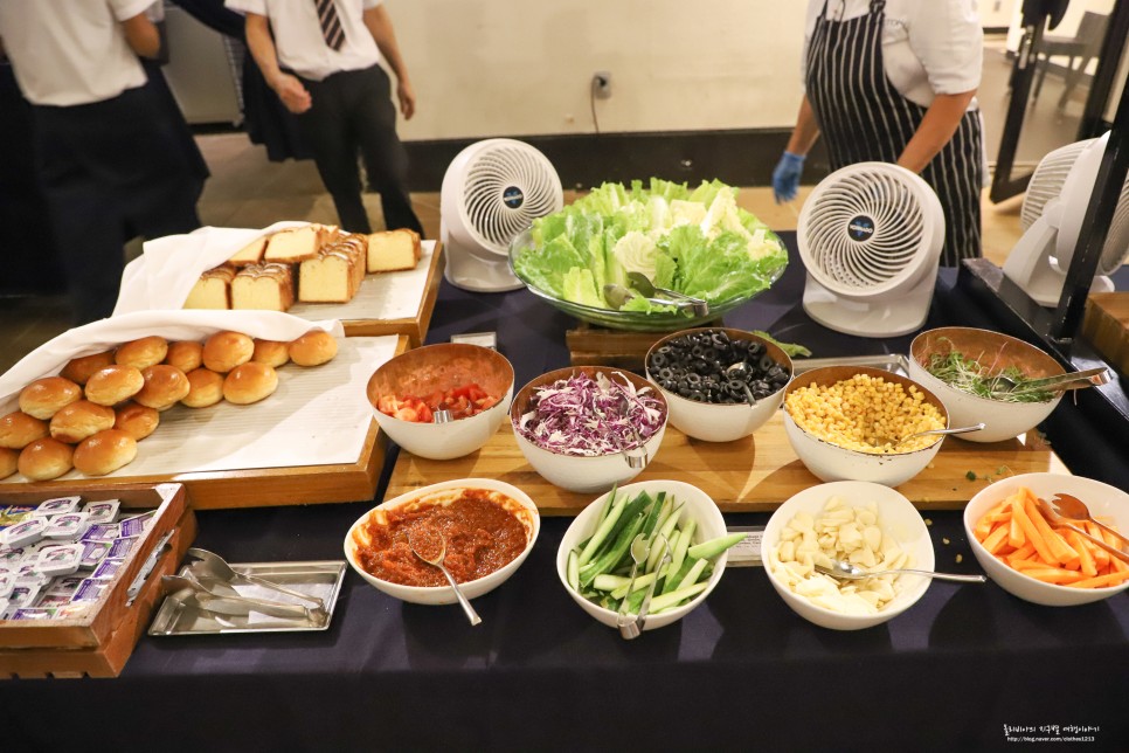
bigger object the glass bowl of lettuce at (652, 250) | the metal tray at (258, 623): the glass bowl of lettuce
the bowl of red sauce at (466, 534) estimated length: 0.22 m
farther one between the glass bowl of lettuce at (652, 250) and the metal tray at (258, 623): the glass bowl of lettuce
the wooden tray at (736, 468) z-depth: 1.13 m
